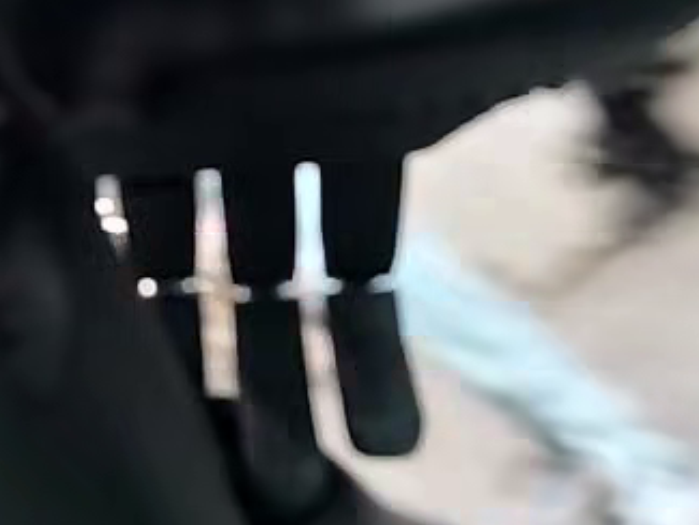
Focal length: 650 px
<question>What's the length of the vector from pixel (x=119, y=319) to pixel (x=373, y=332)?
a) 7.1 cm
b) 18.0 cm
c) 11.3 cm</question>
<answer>a) 7.1 cm</answer>
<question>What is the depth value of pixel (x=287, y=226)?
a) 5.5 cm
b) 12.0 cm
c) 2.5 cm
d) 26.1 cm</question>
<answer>b) 12.0 cm</answer>
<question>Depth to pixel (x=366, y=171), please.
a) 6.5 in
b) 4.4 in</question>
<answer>b) 4.4 in</answer>
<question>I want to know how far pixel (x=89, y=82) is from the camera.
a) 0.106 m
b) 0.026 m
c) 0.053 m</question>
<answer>c) 0.053 m</answer>
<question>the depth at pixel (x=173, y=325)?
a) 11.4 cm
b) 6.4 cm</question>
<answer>a) 11.4 cm</answer>
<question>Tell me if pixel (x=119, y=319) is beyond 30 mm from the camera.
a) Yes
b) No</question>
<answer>a) Yes</answer>
